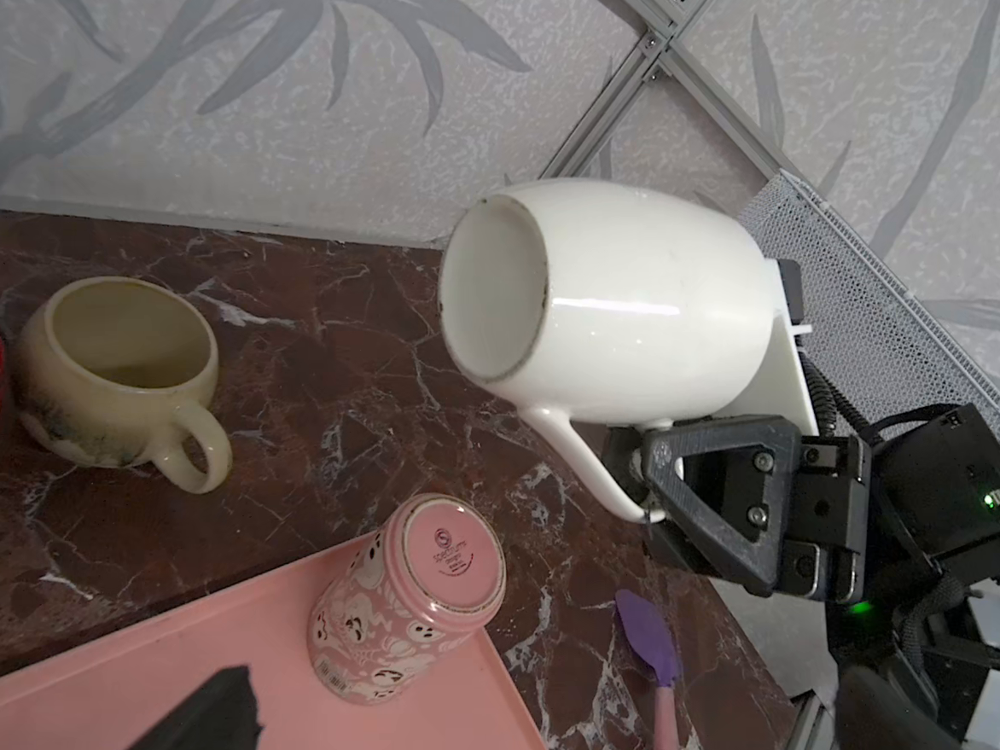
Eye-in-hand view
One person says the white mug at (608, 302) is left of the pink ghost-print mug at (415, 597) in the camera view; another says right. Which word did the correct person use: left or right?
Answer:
Right.
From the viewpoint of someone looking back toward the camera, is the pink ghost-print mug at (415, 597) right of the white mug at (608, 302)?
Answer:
Yes.
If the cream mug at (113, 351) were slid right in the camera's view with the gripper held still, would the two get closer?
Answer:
Yes.
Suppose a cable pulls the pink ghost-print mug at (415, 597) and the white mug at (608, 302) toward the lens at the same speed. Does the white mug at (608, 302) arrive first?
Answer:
Yes.
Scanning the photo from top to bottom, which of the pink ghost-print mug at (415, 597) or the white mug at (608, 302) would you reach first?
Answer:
The white mug.
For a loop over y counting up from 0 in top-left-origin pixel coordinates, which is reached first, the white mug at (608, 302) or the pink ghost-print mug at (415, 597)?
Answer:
The white mug.
